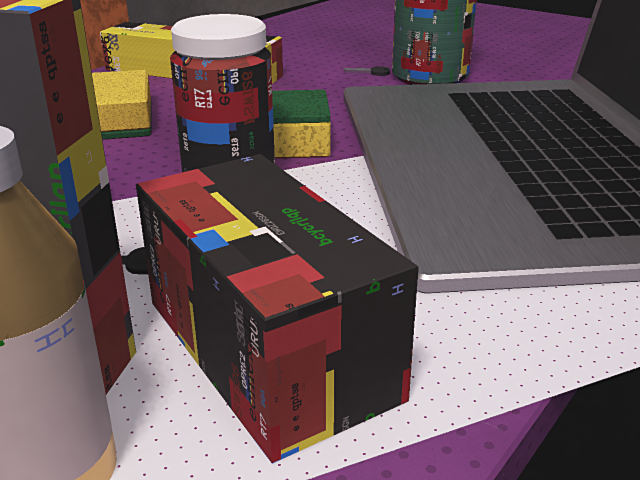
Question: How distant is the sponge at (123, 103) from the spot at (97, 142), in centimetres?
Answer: My estimate is 30.4 cm.

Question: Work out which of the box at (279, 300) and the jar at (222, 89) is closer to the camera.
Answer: Pretty sure it's the box.

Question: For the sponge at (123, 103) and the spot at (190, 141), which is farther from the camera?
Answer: the sponge at (123, 103)

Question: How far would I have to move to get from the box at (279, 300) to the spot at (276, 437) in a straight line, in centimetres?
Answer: 5.9 cm or so.

